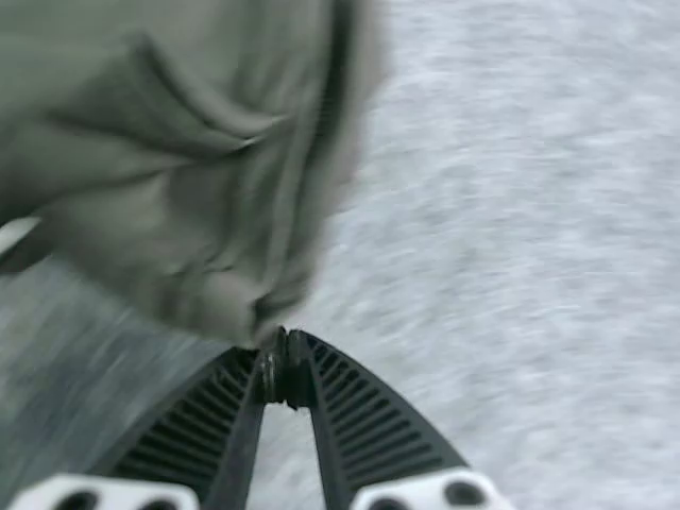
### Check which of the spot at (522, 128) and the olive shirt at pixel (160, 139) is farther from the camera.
spot at (522, 128)

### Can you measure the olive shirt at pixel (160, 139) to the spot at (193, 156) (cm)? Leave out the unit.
1.0

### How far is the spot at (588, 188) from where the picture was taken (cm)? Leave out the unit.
17.4

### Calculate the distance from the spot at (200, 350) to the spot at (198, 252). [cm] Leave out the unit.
3.4

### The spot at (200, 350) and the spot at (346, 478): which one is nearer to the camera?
spot at (346, 478)

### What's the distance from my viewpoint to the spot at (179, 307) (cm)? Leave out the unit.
14.2

